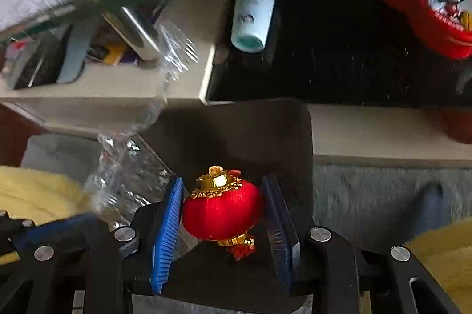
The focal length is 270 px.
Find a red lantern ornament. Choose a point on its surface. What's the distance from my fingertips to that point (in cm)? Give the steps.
Where the fingertips would meet: at (221, 192), depth ≈ 12.9 cm
Red lantern ornament: at (221, 213), depth ≈ 10.6 cm
Ahead = object depth − fingertip depth = 10.6 − 12.9 = -2.3 cm
Right of the fingertips ≈ 0.0 cm
Down from the fingertips ≈ 0.3 cm
Straight-line distance = √(ahead² + right² + down²) = √((-2.3)² + 0.0² + 0.3²) = 2.3 cm
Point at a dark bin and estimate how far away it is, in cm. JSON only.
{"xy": [243, 135], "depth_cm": 34.6}
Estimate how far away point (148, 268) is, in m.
0.07
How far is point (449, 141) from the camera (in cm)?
30.8
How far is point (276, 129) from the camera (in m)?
0.31
